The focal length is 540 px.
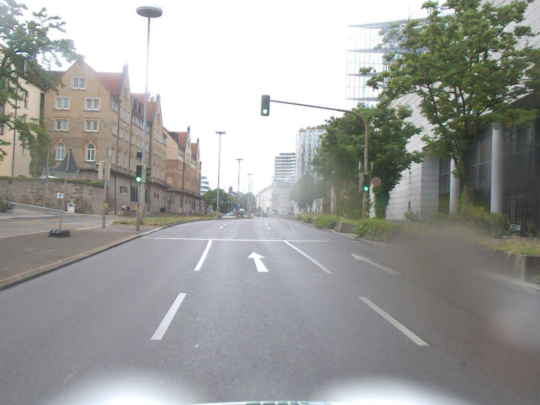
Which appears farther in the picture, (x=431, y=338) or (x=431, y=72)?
(x=431, y=72)

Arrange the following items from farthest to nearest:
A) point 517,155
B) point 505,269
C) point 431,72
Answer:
1. point 517,155
2. point 431,72
3. point 505,269

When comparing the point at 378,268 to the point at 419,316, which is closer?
the point at 419,316

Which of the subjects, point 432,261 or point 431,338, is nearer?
point 431,338

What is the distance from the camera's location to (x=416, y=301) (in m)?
8.67

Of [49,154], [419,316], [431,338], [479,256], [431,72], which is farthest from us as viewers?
[49,154]

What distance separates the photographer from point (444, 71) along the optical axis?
20.0 metres

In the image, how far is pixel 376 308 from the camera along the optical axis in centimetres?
805

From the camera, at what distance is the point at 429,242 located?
1579cm

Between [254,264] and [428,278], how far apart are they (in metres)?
4.33

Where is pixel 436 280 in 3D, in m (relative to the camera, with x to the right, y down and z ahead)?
(3.32, 1.50, 10.96)

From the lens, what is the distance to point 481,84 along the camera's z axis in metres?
18.9

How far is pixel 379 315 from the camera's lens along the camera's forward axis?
7.59 m

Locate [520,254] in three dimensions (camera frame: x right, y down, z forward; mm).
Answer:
(4952, 985, 10870)

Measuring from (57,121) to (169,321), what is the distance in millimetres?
76492

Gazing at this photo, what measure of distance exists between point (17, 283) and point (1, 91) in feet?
136

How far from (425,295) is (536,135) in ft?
73.5

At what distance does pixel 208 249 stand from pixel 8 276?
8.19 metres

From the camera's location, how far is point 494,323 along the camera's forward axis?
281 inches

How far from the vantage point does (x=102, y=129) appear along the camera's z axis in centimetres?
7643

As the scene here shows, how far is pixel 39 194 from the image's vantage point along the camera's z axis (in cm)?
6299

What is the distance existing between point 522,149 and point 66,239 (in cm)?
2385

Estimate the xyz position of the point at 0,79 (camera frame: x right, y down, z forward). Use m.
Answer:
(-20.65, -8.96, 41.35)
